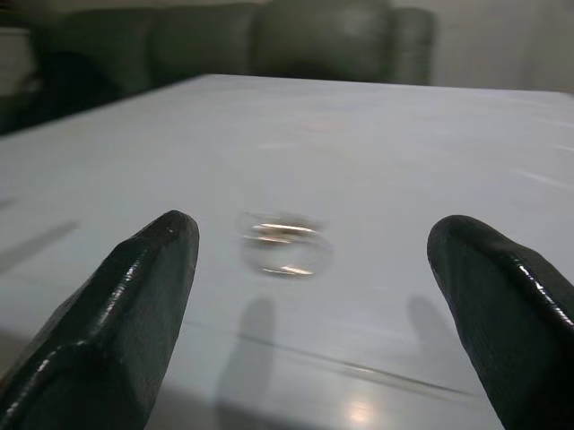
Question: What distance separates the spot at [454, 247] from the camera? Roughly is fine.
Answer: roughly 0.09 metres

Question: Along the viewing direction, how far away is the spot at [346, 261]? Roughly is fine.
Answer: roughly 0.20 metres

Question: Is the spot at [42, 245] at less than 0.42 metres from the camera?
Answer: yes

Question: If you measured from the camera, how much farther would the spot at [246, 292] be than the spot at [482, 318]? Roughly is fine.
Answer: roughly 0.11 metres

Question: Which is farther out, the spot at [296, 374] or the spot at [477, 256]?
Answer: the spot at [296, 374]

